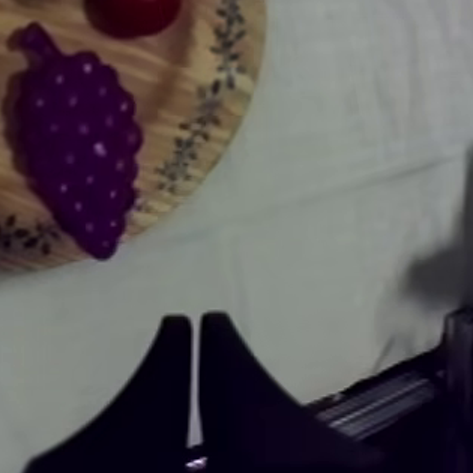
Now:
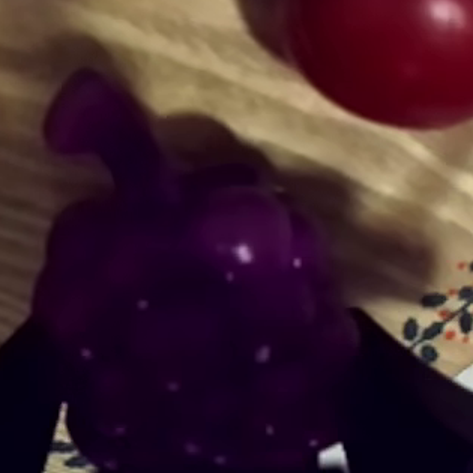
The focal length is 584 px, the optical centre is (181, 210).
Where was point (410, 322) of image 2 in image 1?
[178, 138]
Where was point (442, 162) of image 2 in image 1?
[172, 64]
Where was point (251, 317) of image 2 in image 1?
[101, 86]
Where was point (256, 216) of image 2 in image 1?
[98, 58]
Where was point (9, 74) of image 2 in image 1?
[2, 45]
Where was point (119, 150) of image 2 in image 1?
[50, 52]
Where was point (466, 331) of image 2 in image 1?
[207, 141]
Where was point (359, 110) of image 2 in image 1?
[130, 35]
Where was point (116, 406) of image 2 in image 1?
[58, 127]
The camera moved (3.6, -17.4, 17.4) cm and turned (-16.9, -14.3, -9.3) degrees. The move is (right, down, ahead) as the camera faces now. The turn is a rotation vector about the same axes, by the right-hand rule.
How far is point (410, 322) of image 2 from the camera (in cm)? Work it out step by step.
Match in image 1: (178, 138)
Lens distortion: too large to triangulate
Depth ≈ 15.5 cm
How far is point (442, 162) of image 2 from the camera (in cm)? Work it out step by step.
Match in image 1: (172, 64)
Lens distortion: too large to triangulate
Depth ≈ 13.7 cm
